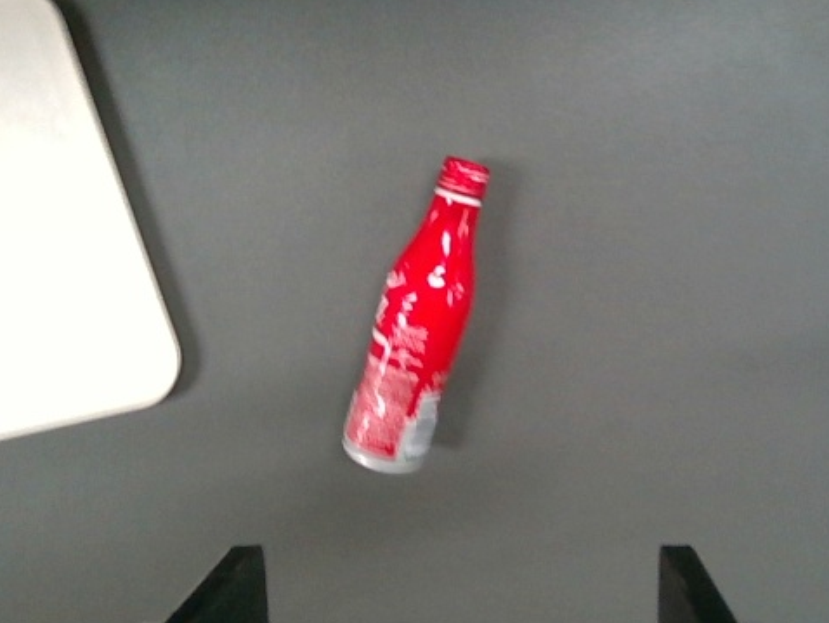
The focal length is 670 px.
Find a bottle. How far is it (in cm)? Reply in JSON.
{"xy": [429, 283], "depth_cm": 37.9}
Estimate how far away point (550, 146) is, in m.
0.399
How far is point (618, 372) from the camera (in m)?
0.429
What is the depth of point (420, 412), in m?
0.395
